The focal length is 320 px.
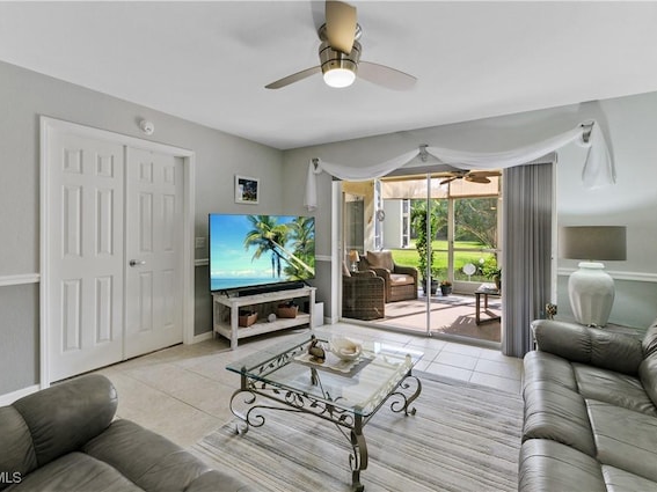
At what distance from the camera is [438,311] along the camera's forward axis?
15.9ft

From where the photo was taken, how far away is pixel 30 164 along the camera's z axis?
7.71 feet

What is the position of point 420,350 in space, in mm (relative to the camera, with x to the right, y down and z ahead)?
(975, 1123, 3543)

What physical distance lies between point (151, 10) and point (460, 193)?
4209 millimetres

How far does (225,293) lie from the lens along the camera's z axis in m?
3.66

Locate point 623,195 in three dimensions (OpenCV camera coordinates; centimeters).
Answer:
(253, -44, 292)

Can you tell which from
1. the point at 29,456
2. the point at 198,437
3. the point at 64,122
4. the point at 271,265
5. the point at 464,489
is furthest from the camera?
the point at 271,265

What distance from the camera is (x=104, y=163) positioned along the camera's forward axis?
112 inches

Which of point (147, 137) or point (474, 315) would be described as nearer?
point (147, 137)

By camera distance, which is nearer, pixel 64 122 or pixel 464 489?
pixel 464 489

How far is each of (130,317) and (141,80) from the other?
7.07 ft

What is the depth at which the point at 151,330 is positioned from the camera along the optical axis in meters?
3.26

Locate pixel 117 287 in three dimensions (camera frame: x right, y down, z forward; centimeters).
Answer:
(-201, 40, 297)

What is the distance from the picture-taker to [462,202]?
4.66m

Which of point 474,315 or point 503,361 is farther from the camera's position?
point 474,315

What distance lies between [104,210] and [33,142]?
710mm

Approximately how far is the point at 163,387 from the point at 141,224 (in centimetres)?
158

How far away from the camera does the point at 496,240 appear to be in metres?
4.39

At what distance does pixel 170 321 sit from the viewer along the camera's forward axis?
3449 millimetres

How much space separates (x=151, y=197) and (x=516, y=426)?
11.9ft

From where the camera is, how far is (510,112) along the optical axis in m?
3.36

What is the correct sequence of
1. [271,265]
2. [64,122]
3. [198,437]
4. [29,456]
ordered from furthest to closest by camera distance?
1. [271,265]
2. [64,122]
3. [198,437]
4. [29,456]

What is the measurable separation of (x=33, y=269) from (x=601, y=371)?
401 centimetres
